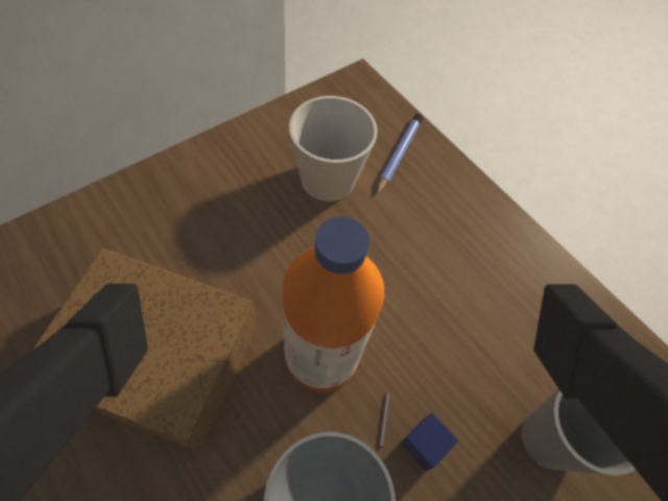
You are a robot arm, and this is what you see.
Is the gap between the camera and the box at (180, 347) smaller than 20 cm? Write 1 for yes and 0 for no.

0

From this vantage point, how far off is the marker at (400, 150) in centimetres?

I'd estimate 56.9 cm.

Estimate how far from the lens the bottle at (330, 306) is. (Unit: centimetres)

The camera is 29.2 cm from the bottle at (330, 306).

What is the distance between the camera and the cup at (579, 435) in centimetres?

About 42.5 cm.

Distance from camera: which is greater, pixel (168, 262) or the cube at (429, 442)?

Pixel (168, 262), I'd say.

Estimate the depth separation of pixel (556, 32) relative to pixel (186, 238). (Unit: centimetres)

Roughly 152.9 cm farther from the camera.

